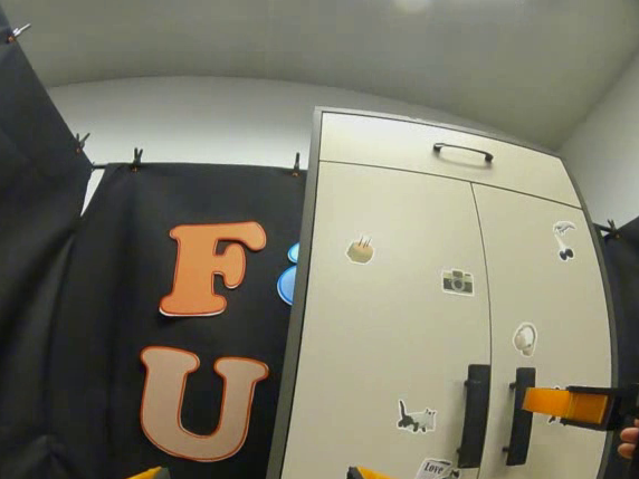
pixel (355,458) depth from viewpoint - 342 mm
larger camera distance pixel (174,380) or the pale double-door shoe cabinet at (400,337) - Pixel (174,380)
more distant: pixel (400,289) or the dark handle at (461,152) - The dark handle at (461,152)
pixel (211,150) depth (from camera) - 2120 mm
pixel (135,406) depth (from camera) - 721 mm
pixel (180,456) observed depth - 680 mm
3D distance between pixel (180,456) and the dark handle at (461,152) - 1003 mm
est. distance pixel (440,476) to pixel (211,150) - 2193 mm
